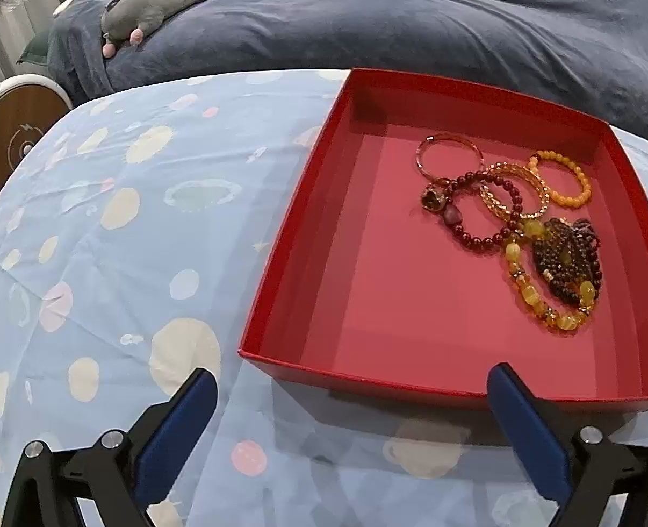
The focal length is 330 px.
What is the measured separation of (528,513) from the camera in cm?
11.1

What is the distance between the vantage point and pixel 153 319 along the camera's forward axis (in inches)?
7.79

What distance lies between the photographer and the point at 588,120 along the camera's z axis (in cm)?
20.1

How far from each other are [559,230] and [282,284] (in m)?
0.187

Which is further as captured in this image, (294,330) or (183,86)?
(183,86)

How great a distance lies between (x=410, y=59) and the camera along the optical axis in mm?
622

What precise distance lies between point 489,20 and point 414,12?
0.599ft

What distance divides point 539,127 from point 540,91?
0.547 meters

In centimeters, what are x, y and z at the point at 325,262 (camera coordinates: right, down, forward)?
(0.1, -0.1, 20.4)

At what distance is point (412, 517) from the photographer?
124 mm

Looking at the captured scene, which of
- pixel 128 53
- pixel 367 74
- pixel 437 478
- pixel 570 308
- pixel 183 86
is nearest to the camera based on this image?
pixel 437 478

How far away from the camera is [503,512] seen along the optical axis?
115 mm

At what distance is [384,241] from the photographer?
8.21 inches

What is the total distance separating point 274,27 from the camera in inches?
25.66

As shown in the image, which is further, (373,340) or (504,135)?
(504,135)

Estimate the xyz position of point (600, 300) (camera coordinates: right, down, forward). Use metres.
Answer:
(0.187, 0.025, 0.165)

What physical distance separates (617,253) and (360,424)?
227 millimetres

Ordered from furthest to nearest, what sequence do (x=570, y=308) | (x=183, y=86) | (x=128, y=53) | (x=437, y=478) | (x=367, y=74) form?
(x=128, y=53)
(x=183, y=86)
(x=367, y=74)
(x=570, y=308)
(x=437, y=478)

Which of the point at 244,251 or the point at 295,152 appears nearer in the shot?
the point at 244,251

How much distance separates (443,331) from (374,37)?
701 millimetres

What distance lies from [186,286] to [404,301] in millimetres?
141

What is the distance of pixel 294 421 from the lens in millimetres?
158

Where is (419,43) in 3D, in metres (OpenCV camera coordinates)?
(0.201, -0.491, 0.595)
